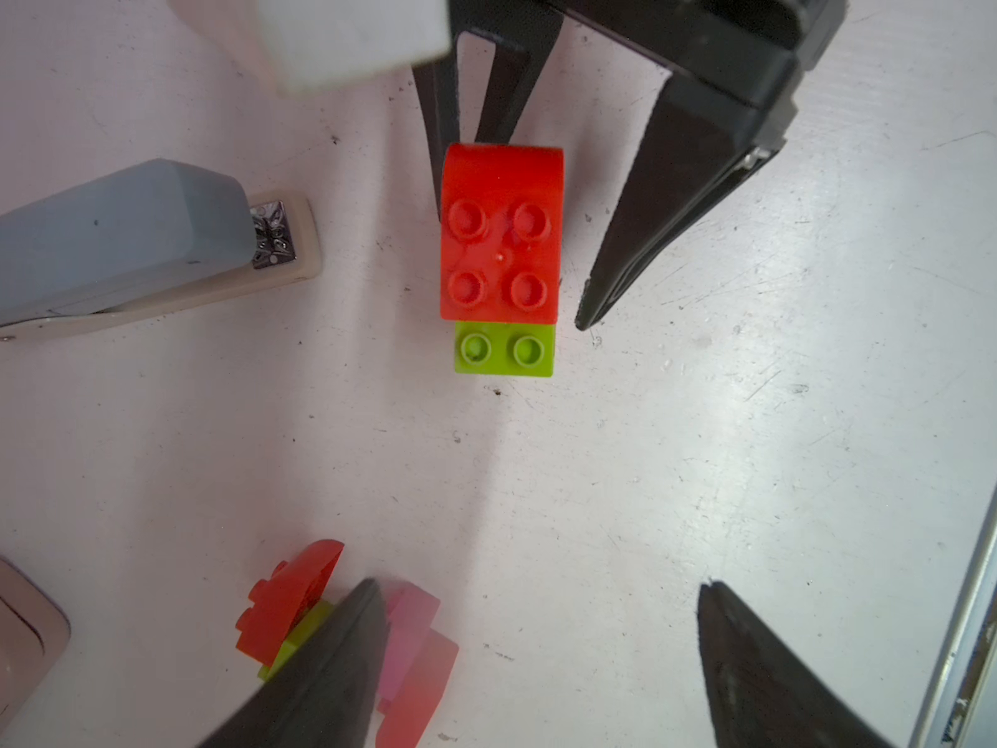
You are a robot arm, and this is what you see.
[request] Lining up with the grey-blue stapler near 98,245 — what's the left/right and up/down move for the gripper? Tell me briefly.
[reply] Move 15.9 centimetres left and 5.7 centimetres up to align with the grey-blue stapler near 98,245.
[request] Distance between end-effector fingertips and the lime green brick near 505,350? Tell me briefly.
[reply] 6.7 centimetres, roughly.
[request] Tell me which way, left or right, the TCP should go for the red brick near 499,234. Tell me briefly.
[reply] Left, judging by the image.
[request] If we only count the gripper's forward direction, how far is the grey-blue stapler near 98,245 from the fingertips? Tell me briefly.
[reply] Approx. 9.2 centimetres.
